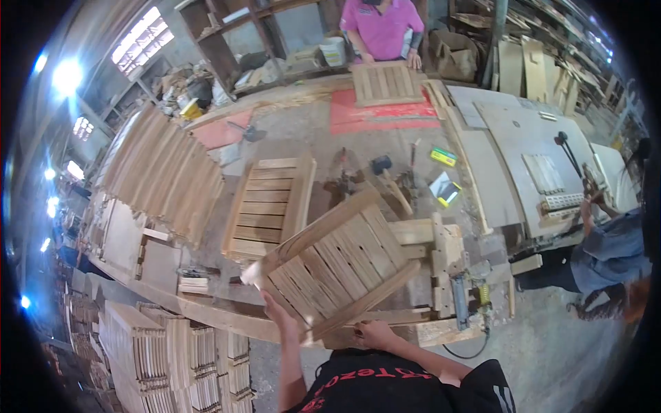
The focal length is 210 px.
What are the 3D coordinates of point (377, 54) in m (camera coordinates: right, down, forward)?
(0.269, -0.992, 1.082)

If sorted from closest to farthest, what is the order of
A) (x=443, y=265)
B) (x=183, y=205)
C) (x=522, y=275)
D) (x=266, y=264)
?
(x=266, y=264) → (x=443, y=265) → (x=183, y=205) → (x=522, y=275)

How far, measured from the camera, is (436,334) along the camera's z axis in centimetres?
59.8

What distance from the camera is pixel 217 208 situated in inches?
41.75

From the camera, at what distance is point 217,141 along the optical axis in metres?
1.31

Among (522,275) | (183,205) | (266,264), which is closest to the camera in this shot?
(266,264)

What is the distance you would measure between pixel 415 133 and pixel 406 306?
851 mm

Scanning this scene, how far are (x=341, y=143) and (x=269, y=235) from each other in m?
0.64

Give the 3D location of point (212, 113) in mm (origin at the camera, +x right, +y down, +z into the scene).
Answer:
(-1029, -789, 1427)

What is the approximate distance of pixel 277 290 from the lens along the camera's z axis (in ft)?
1.80

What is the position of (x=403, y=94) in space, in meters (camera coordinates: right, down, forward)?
(0.407, -0.691, 1.109)

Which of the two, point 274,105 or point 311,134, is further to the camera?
point 274,105

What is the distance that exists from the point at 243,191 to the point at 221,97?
3.47 metres

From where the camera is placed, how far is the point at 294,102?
1.34m

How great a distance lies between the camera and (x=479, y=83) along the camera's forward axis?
2.19m

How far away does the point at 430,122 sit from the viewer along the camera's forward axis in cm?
106.0

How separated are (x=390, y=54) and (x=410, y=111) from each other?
0.43 m

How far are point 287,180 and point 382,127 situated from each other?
2.133 feet

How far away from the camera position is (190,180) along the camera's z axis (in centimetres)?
88.8

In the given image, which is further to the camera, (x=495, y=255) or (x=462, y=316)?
(x=495, y=255)

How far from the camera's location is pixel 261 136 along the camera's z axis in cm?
122.9

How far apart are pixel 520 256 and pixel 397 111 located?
132.4 cm

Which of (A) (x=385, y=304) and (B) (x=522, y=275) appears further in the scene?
(B) (x=522, y=275)
